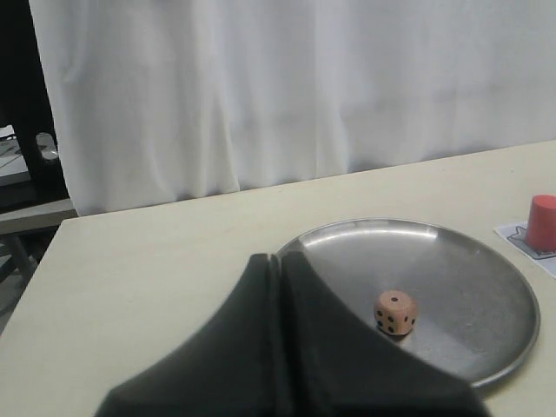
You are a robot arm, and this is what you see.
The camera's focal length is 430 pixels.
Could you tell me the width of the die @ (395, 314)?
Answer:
3.4 centimeters
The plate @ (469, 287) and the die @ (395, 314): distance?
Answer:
10.7 centimeters
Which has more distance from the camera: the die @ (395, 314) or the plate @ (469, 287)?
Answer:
the plate
